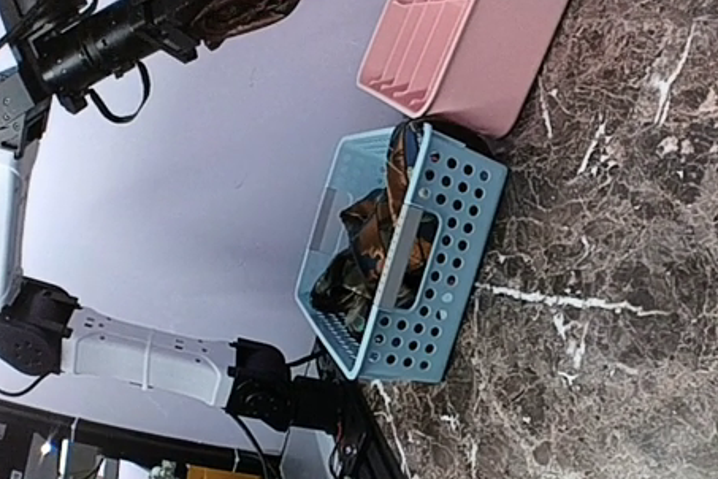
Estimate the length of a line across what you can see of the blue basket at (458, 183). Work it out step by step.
True size ≈ 19.7 cm
Edge pixels: (356, 378), (432, 130)
Size in pixels = √((432 - 356)² + (378 - 130)²) = 259 px
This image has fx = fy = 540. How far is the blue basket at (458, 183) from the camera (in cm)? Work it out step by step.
Distance = focal length × true size / size in pixels = 540 × 19.7 / 259 = 41.1 cm
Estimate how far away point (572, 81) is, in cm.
38.0
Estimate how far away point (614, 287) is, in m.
0.30
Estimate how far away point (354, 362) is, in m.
0.45
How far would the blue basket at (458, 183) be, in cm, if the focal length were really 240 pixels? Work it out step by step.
Distance = focal length × true size / size in pixels = 240 × 19.7 / 259 = 18.3 cm
